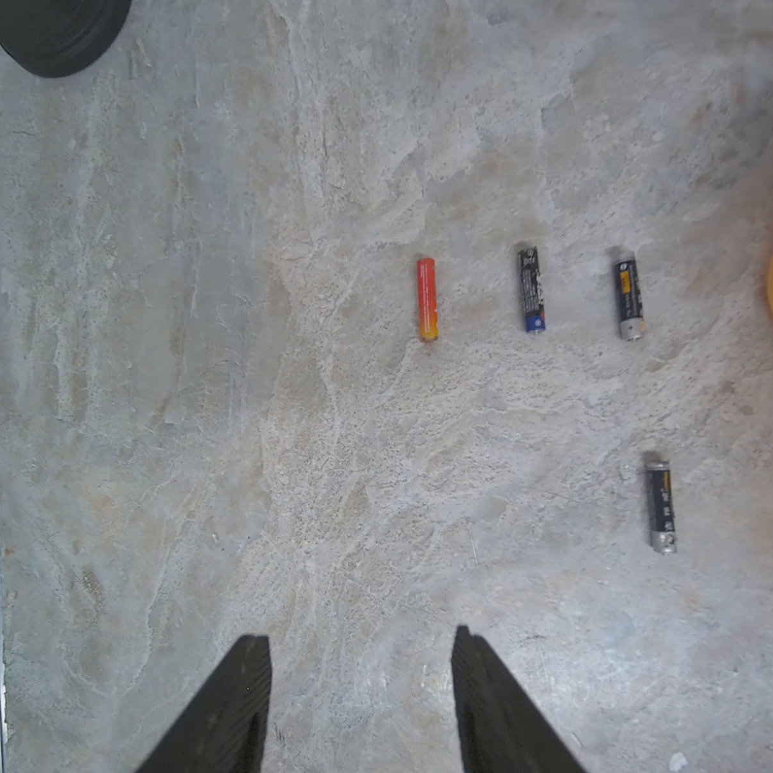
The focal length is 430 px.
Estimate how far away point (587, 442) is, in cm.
22.7
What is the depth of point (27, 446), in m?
0.300
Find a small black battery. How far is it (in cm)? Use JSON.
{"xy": [528, 256], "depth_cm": 22.9}
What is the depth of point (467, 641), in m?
0.090
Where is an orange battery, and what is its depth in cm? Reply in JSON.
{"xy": [429, 320], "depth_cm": 23.8}
